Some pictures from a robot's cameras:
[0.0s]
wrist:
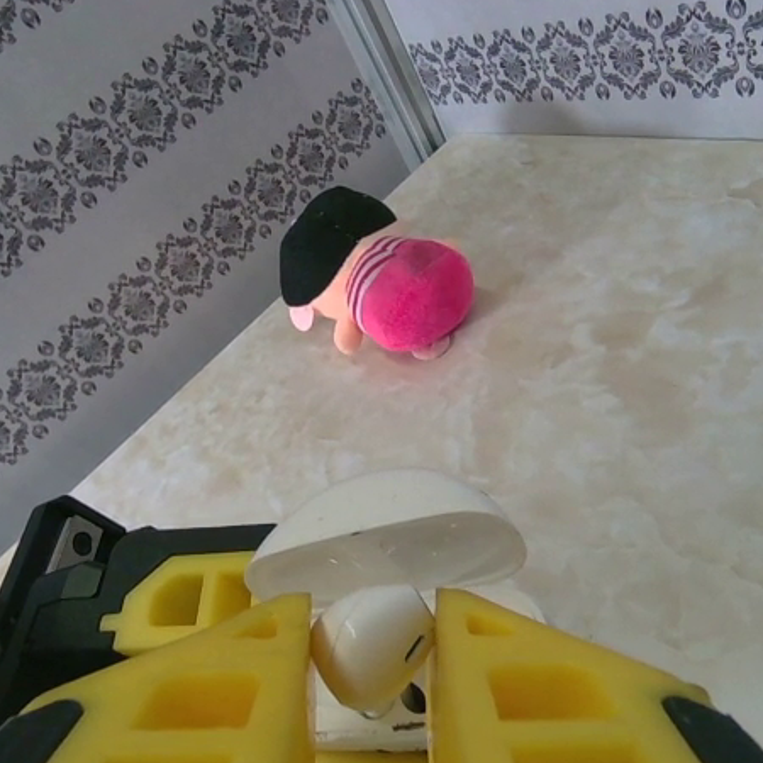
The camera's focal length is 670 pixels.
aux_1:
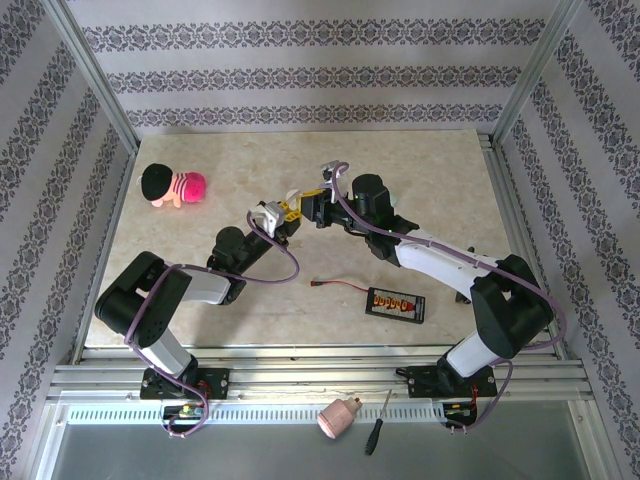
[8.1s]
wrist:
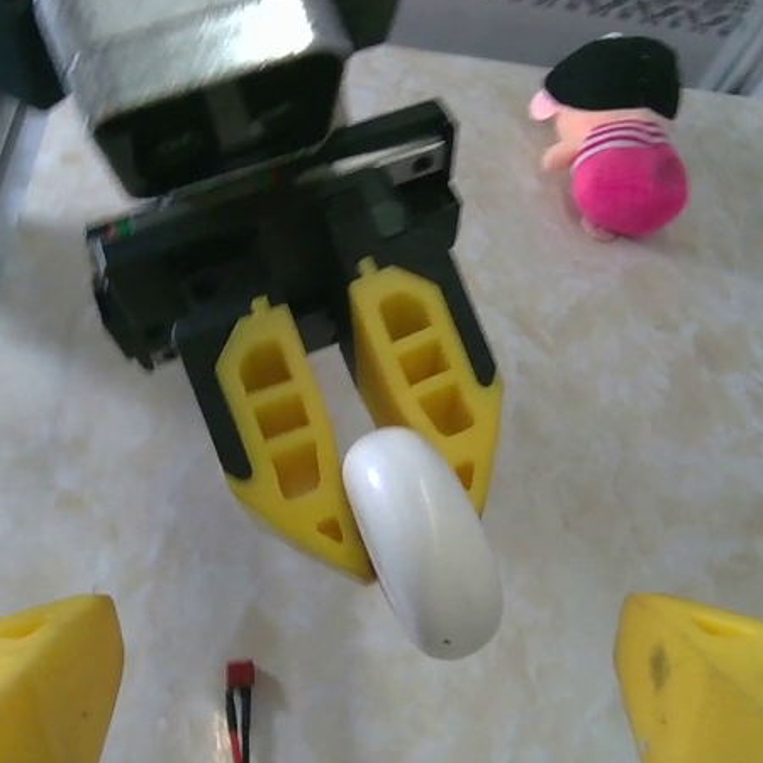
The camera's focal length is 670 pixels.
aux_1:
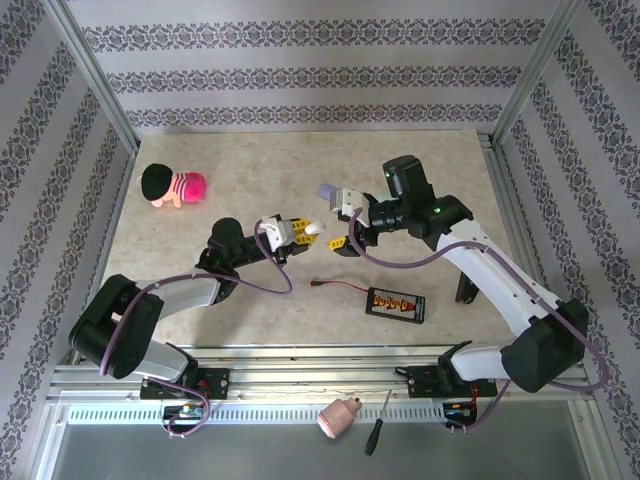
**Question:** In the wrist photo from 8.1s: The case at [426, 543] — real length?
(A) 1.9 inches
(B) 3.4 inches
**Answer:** A

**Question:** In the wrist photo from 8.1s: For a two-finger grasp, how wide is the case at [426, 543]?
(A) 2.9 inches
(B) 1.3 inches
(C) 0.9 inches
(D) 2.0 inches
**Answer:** C

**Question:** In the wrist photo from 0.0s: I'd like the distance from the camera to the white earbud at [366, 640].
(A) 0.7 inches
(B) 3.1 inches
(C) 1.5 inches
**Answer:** B

